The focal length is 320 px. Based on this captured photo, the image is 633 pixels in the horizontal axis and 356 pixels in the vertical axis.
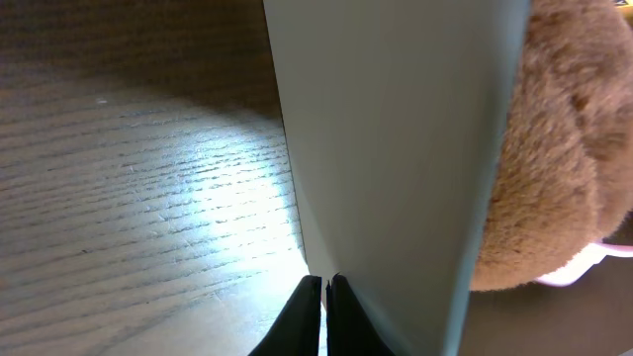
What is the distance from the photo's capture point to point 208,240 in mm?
143

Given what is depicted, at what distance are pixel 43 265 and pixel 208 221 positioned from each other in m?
0.063

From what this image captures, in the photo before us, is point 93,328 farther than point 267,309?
No

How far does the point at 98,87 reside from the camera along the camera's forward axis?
103 mm

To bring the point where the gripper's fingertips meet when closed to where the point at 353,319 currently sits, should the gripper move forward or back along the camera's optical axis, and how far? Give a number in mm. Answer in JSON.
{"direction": "back", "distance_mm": 29}

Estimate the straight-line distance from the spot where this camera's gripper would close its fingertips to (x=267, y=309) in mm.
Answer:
94

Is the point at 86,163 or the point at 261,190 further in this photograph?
the point at 261,190

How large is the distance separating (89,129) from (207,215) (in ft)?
0.174

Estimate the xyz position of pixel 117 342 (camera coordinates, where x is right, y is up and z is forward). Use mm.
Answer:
(-97, -79, 152)

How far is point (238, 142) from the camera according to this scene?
128 millimetres

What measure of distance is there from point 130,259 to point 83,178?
1.59 inches

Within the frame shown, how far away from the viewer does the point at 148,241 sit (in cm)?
13.4

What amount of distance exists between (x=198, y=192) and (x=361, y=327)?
0.303 feet

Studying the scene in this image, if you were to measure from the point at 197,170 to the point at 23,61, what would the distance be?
60 millimetres

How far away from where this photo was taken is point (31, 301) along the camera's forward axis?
0.128 metres

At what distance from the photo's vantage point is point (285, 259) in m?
0.164

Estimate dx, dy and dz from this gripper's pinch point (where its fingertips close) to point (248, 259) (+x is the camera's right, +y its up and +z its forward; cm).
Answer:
(-3.3, -0.6, 6.1)

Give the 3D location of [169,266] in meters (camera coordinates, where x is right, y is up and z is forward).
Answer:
(-0.067, -0.039, 0.143)

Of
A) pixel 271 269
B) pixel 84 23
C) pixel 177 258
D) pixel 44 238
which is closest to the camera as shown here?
pixel 84 23

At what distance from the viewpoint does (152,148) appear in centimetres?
11.7

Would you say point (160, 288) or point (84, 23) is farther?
point (160, 288)

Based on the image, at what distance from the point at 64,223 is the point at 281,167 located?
0.084 m

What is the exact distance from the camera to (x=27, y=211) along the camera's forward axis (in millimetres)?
112

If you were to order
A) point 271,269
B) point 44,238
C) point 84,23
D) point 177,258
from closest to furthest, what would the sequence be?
point 84,23 < point 44,238 < point 177,258 < point 271,269

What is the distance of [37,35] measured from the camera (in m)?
0.092

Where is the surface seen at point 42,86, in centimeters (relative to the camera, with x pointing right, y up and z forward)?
(-8.5, 2.8, 9.8)

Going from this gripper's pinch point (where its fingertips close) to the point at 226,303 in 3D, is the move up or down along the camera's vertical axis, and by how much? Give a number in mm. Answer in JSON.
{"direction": "down", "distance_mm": 30}
